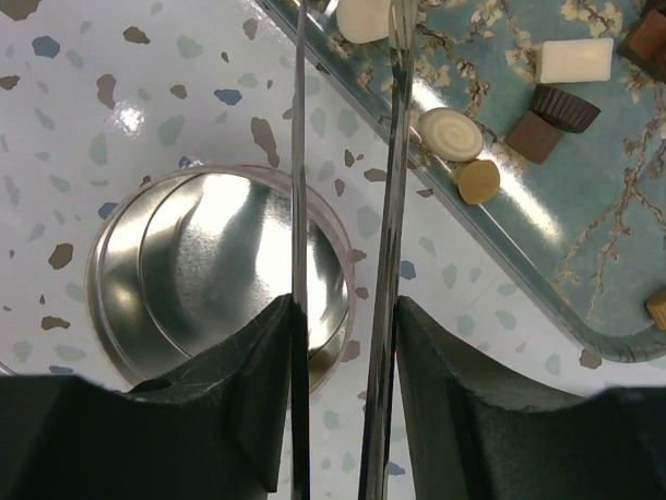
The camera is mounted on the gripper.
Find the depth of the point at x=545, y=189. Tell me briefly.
0.252m or so.
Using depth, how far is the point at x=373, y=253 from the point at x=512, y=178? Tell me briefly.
Close to 0.095m.
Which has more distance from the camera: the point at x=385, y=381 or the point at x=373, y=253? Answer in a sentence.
The point at x=373, y=253 is the more distant one.
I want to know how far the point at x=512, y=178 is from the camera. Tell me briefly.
Estimated at 0.252m.
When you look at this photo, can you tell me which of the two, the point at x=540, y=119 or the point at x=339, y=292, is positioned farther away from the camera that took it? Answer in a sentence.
The point at x=339, y=292 is further away.
